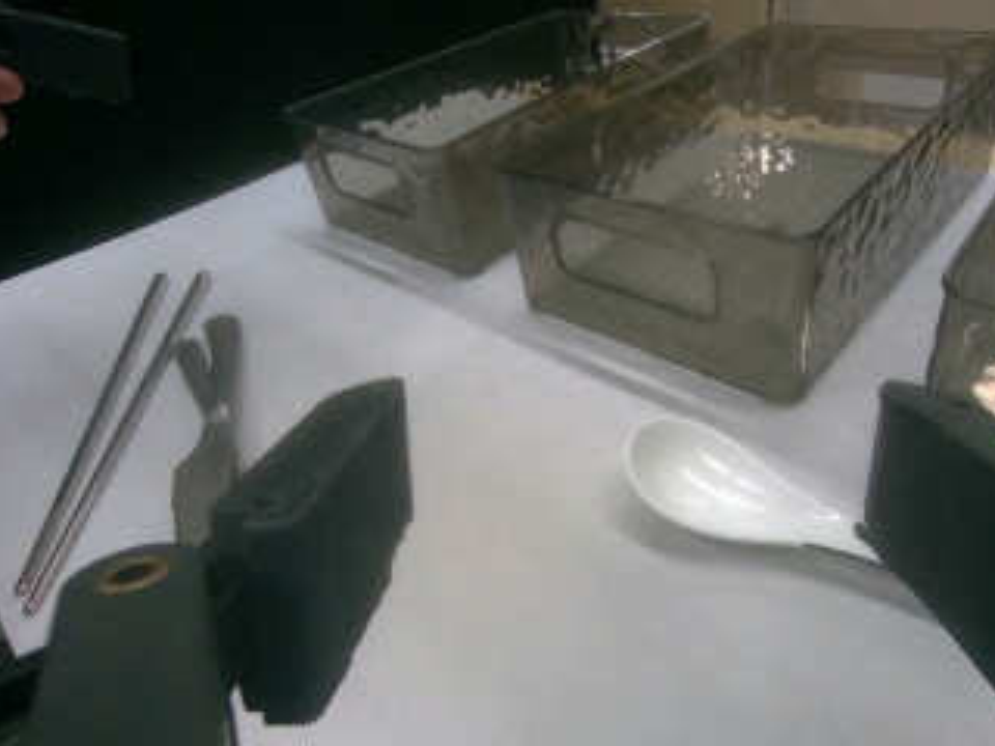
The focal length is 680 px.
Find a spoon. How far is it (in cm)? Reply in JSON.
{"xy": [704, 483], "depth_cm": 23.8}
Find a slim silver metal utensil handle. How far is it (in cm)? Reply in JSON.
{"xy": [66, 536], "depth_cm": 26.6}
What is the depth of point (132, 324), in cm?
38.7
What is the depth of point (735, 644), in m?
0.199
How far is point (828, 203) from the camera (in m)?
0.396
